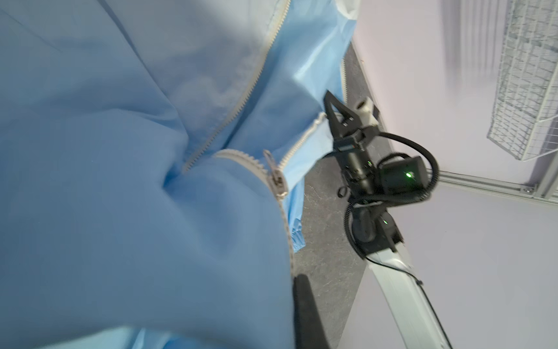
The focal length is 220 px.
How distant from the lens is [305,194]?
18.41 inches

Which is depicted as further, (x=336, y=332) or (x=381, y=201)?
(x=336, y=332)

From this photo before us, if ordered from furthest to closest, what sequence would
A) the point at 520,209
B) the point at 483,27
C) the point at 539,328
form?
the point at 520,209
the point at 539,328
the point at 483,27

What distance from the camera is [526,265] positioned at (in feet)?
2.034

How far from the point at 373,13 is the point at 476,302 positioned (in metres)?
0.797

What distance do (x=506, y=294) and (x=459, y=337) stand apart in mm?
175

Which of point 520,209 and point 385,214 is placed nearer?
point 385,214

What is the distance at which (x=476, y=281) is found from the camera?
667mm

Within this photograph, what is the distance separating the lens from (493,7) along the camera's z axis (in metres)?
0.354

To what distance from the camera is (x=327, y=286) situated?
0.615m

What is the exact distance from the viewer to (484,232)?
2.285 feet

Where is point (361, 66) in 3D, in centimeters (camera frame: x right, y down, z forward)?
(20.4, -25.1, 52.9)

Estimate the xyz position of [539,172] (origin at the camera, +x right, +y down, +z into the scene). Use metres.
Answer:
(0.727, -0.005, 0.597)

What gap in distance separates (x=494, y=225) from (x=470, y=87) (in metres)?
0.462

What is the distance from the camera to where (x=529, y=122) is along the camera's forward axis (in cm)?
30.7

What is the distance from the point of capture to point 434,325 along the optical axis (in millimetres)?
316

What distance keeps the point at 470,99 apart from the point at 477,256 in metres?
0.471
